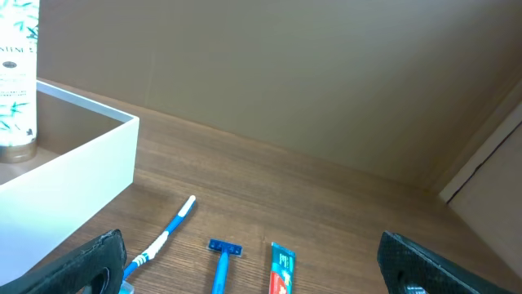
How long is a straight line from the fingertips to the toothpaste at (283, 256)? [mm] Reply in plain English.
The separation between the fingertips and the toothpaste at (283, 256) measures 255 millimeters.

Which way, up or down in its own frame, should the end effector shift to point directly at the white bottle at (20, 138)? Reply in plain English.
To aim directly at the white bottle at (20, 138), the end effector must shift, in its own frame, down.

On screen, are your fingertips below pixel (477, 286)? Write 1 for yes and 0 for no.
0.

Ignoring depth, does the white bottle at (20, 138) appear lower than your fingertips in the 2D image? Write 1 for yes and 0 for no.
0.

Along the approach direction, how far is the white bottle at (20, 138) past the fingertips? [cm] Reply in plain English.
Moving straight along its axis, the tool tip reaches the level of the white bottle at (20, 138) after 23.0 centimeters.

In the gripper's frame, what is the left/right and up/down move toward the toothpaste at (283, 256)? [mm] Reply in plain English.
The in-plane displacement from the gripper axis to the toothpaste at (283, 256) amounts to 30 millimeters to the right and 188 millimeters down.

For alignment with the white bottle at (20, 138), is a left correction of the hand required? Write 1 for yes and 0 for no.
1

